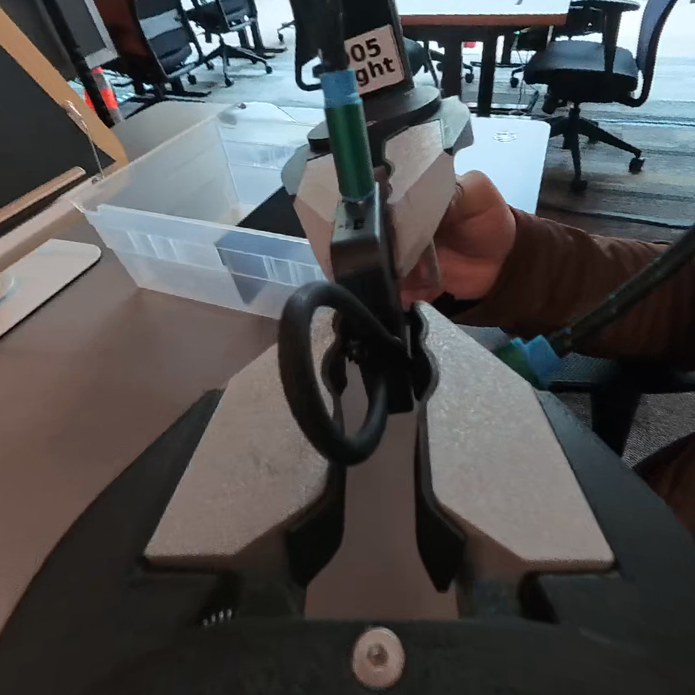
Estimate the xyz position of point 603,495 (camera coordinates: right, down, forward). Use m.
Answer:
(0.042, 0.024, 0.069)

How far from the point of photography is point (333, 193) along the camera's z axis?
17.9 cm

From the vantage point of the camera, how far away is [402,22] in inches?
60.54

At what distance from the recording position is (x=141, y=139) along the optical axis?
2.613 ft

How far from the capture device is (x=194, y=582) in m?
0.063

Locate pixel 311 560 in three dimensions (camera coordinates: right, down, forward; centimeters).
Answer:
(-0.5, 3.4, 7.4)

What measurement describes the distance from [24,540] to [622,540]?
352 millimetres

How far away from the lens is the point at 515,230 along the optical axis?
0.285 meters

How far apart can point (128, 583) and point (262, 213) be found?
38.5cm

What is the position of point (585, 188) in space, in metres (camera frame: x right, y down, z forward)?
(1.119, -0.742, 1.989)

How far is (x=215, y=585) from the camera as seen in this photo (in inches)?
2.47

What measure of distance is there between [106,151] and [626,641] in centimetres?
56.7

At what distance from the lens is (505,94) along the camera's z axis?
2.988 m

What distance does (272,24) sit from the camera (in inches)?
187.12

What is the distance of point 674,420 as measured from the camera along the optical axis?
1.154m
